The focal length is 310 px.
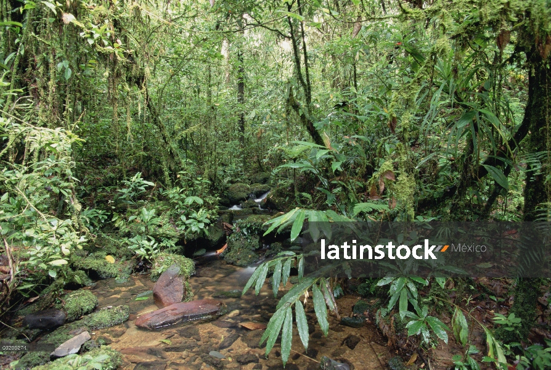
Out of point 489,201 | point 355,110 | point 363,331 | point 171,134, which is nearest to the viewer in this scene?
point 489,201

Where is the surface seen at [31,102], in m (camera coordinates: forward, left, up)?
(3.93, 3.14, 1.07)

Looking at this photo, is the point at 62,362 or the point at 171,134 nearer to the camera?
the point at 62,362

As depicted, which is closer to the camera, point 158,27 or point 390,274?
point 390,274

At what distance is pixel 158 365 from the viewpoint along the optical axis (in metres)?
2.61

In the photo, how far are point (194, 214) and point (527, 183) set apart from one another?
445 cm

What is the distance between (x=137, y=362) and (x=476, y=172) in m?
3.23

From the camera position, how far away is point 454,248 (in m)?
2.83

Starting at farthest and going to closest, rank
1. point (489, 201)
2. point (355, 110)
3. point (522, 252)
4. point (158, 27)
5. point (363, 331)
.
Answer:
point (158, 27) > point (355, 110) > point (363, 331) > point (489, 201) > point (522, 252)

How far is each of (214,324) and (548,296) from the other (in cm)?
288

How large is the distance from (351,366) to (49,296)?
3.07 m

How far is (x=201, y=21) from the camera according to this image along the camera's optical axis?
22.6 ft

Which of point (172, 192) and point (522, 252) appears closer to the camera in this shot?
point (522, 252)

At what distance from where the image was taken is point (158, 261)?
4492 millimetres

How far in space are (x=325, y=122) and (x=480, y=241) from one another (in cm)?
189

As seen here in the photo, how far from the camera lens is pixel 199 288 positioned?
13.6 feet

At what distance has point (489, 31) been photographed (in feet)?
6.91

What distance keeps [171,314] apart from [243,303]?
84 centimetres

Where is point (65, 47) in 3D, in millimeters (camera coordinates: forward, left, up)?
(4219, 2909, 1904)

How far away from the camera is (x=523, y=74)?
3498 mm

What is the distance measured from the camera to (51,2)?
12.2ft

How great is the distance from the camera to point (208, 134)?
7211 millimetres

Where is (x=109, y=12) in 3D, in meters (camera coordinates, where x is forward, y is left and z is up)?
(4.20, 2.29, 2.38)
